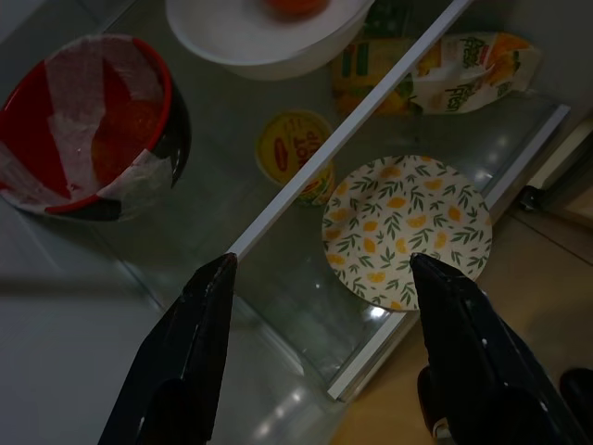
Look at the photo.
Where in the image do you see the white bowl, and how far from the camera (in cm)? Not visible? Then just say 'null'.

(264, 27), 22.9 centimetres

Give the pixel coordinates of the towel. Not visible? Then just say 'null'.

null

